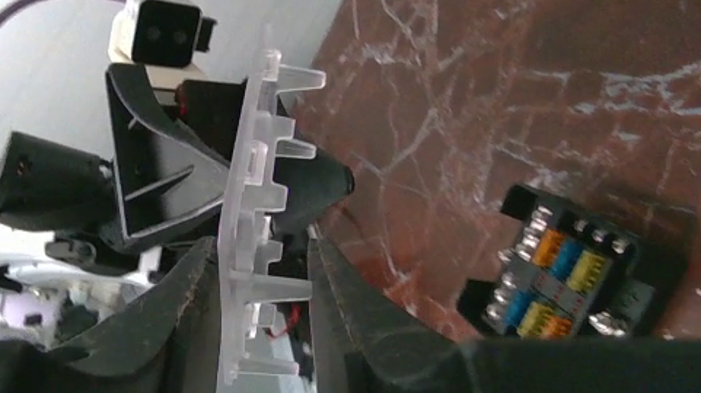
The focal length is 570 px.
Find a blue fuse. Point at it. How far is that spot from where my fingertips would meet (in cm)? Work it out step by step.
Where the fingertips would meet: pixel (250, 245), depth ~ 14.9 cm
Blue fuse: pixel (567, 255), depth ~ 27.6 cm
Ahead = object depth - fingertip depth = 27.6 - 14.9 = 12.7 cm
Right of the fingertips ~ 14.9 cm
Down from the fingertips ~ 2.1 cm
Straight-line distance = sqrt(ahead**2 + right**2 + down**2) = sqrt(12.7**2 + 14.9**2 + 2.1**2) = 19.7 cm
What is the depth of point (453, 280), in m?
0.392
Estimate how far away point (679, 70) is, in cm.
27.8
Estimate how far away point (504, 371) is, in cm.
3.4
